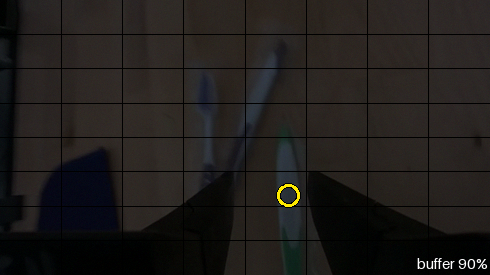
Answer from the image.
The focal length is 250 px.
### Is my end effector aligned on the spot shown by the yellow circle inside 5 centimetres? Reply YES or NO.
YES

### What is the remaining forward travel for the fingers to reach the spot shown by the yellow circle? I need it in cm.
3.3 centimetres

